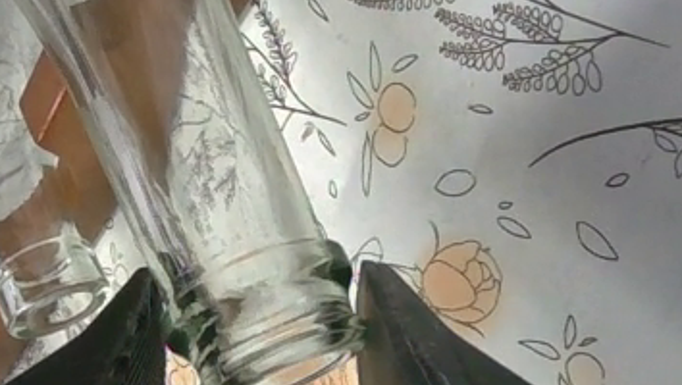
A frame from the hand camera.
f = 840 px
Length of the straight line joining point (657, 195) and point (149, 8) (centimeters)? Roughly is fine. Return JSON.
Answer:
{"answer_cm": 9}
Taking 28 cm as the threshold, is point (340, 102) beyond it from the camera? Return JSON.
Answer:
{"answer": false}
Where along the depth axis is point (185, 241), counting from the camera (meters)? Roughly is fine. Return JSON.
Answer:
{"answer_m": 0.13}
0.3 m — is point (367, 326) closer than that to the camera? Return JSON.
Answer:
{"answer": true}
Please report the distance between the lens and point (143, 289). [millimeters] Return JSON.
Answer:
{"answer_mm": 124}
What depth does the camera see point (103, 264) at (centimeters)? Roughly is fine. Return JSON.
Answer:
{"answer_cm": 24}
